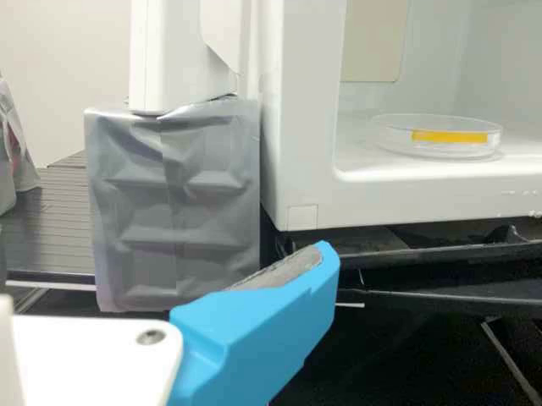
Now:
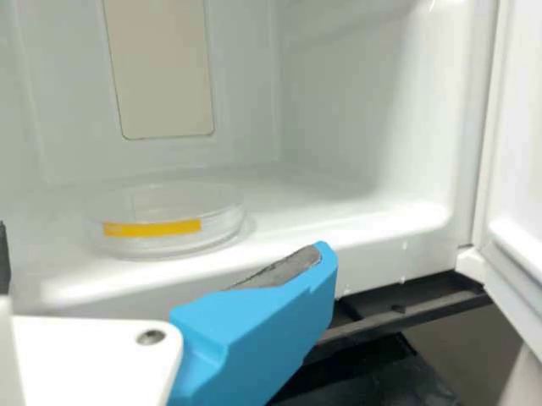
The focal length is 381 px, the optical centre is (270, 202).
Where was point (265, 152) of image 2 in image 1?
[438, 102]
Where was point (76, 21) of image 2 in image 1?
out of view
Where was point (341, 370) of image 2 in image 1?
out of view
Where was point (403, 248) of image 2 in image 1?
out of view
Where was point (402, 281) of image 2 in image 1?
out of view
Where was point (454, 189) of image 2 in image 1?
out of view
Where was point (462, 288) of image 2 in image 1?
out of view
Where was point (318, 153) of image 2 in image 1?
[506, 103]
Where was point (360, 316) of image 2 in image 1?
out of view
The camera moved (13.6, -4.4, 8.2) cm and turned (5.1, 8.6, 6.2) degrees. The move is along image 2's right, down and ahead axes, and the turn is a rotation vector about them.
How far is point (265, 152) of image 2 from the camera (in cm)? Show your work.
In image 1: (438, 102)
Lens distortion: small
Corrected for the turn = (438, 102) rotated by (-5.1, -8.6, -6.2) degrees = (362, 128)
Shift in x = 362 - 265 = 97 px
Pixels from centre = 362 - 270 = 92 px
Depth = (focal length * move right - pixels from centre * move ahead) / shift = (381 * 13.6 - 92 * 8.2) / 97 = (5181.6 - 754.4) / 97 = 4427.2 / 97 = 45.6 cm
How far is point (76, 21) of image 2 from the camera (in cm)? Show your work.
In image 1: out of view, so can't triangulate
Estimated depth ~ 36.3 cm
